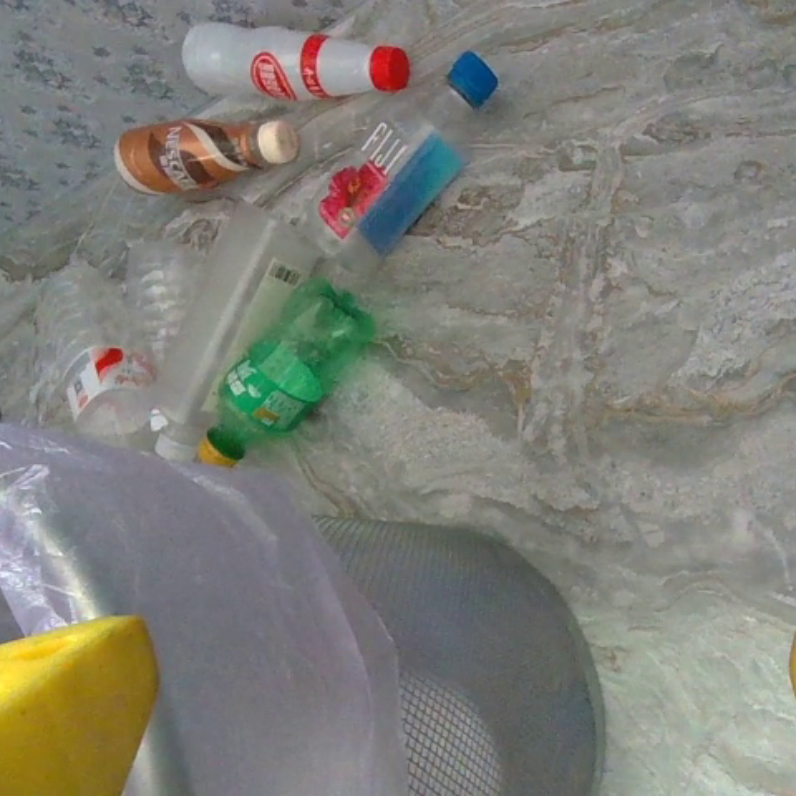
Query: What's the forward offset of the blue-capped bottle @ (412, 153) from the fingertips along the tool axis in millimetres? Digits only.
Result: 374
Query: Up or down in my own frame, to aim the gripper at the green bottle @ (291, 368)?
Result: down
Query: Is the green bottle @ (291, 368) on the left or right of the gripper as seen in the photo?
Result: left
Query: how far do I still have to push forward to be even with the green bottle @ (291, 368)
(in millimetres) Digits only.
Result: 334
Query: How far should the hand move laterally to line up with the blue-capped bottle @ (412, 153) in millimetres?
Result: left by 36
